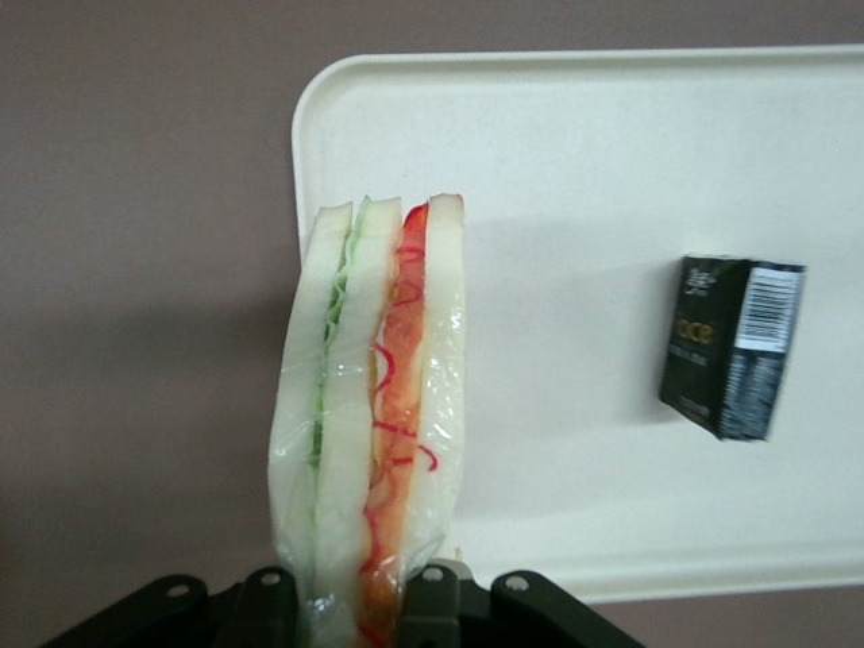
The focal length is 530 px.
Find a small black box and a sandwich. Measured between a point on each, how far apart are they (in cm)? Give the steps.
Small black box: at (731, 344), depth ≈ 22.1 cm
Sandwich: at (371, 420), depth ≈ 12.4 cm
Offset in the image plane ≈ 14.1 cm
Depth offset = 22.1 - 12.4 = 9.7 cm
Straight-line distance = √(offset in the image plane² + depth offset²) = √(14.1² + 9.7²) = 17.1 cm
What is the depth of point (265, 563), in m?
0.27
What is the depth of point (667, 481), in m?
0.28
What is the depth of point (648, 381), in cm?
27.1
